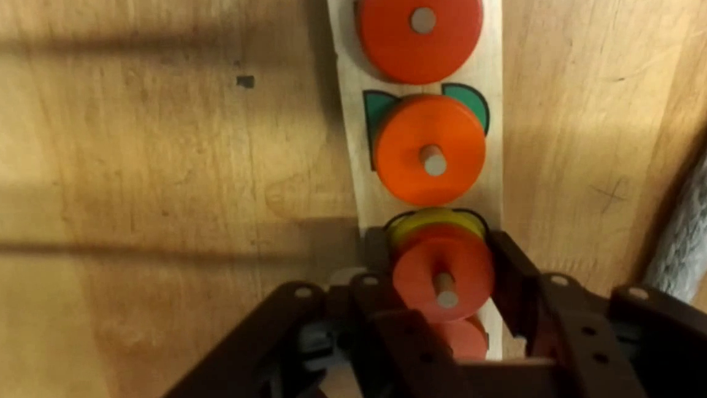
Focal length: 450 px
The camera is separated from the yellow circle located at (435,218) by 6.0 inches.
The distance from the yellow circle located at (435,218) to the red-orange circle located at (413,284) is 0.9 inches.
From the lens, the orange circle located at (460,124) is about 5.3 inches away.
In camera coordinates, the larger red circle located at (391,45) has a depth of 5.0 inches.
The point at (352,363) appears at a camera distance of 4.8 inches.
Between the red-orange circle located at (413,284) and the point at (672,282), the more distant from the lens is the point at (672,282).
